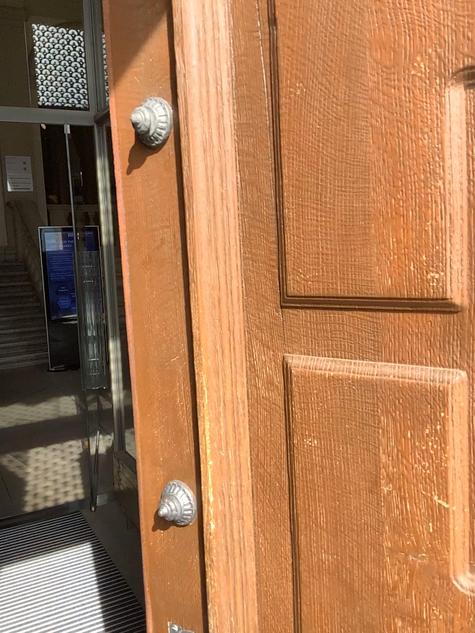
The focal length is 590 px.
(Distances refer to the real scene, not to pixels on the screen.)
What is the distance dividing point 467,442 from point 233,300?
1.02ft

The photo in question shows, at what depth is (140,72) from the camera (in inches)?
29.7

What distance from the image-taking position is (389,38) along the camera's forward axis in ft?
1.89

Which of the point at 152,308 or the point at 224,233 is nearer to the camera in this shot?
the point at 224,233

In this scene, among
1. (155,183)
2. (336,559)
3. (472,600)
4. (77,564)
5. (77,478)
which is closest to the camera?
(472,600)

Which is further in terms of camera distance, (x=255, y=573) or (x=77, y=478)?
(x=77, y=478)

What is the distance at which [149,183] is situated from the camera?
30.8 inches

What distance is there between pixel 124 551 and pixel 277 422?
2.58 m

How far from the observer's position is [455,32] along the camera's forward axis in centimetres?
54

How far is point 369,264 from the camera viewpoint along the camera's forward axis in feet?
2.06

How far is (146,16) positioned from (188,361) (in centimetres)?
45

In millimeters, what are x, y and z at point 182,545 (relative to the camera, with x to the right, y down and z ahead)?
(-78, 327, 860)

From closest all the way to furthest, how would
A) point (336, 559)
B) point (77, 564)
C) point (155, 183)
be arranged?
1. point (336, 559)
2. point (155, 183)
3. point (77, 564)

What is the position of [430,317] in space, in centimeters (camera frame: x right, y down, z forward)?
(20, 0, 61)

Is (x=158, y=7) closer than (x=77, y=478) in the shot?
Yes

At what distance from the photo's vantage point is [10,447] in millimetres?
4660

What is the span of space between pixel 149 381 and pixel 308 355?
257 millimetres

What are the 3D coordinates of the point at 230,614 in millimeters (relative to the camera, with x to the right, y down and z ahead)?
(-10, 398, 806)

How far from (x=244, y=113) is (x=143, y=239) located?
8.6 inches

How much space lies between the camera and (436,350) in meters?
0.62

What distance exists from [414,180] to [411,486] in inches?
12.6

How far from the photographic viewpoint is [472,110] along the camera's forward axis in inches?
22.6

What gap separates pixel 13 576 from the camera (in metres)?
2.87
